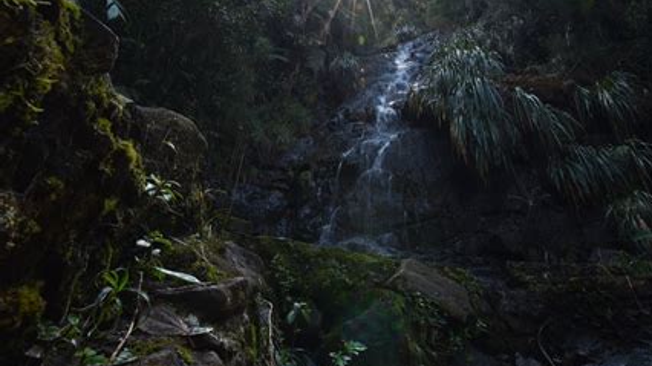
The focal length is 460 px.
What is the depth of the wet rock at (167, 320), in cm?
203.5
